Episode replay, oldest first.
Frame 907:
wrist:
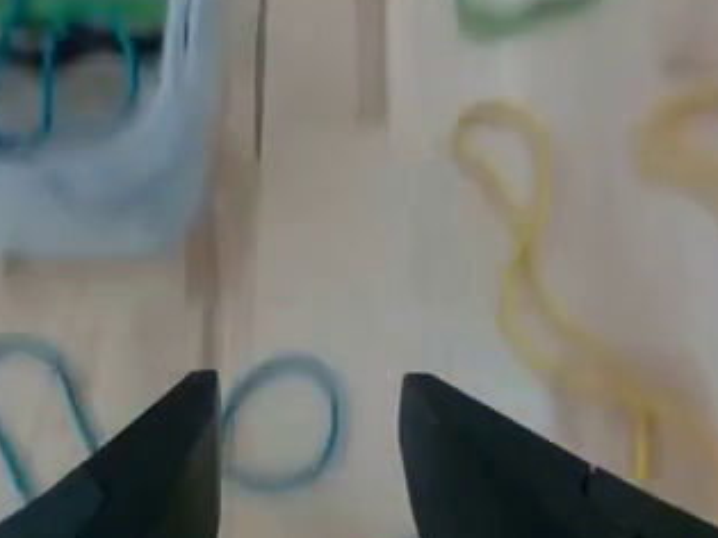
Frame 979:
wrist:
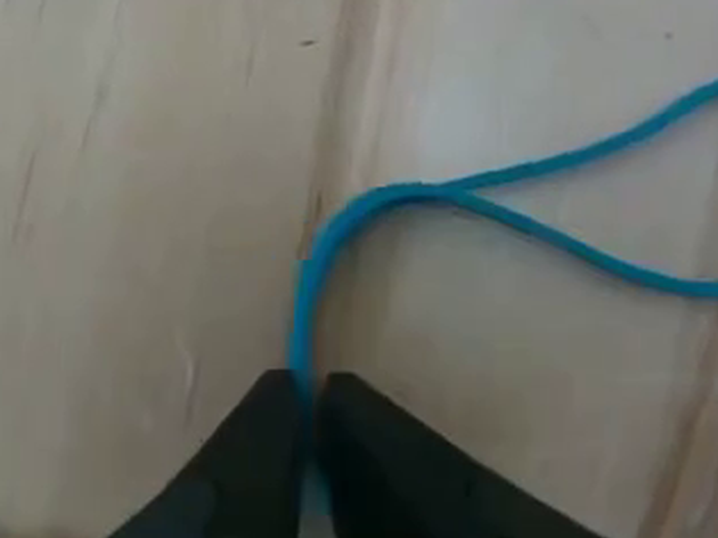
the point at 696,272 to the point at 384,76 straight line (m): 0.05
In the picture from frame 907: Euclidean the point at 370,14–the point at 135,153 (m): 0.10
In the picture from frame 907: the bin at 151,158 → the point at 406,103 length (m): 0.09
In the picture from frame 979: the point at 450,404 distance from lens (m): 0.10
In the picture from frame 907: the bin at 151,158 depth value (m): 0.25
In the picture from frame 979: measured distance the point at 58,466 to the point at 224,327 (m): 0.03
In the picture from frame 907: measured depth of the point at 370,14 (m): 0.27
